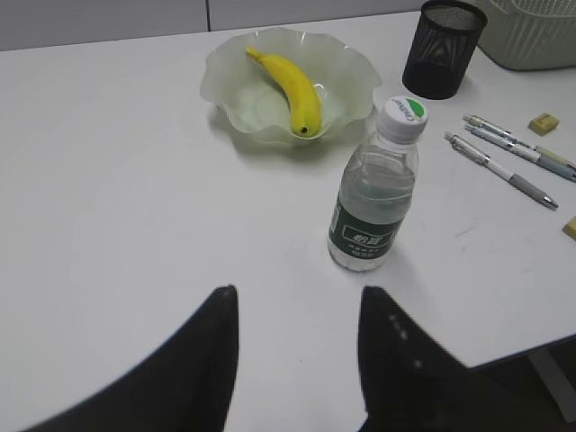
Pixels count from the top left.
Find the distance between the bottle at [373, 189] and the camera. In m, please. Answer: 0.329
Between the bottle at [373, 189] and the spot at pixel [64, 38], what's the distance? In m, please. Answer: 0.532
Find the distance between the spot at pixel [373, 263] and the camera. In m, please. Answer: 0.394
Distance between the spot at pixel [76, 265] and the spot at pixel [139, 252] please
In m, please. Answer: 0.054
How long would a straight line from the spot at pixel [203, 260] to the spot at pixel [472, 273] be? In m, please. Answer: 0.250
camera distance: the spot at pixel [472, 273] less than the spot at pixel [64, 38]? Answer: Yes
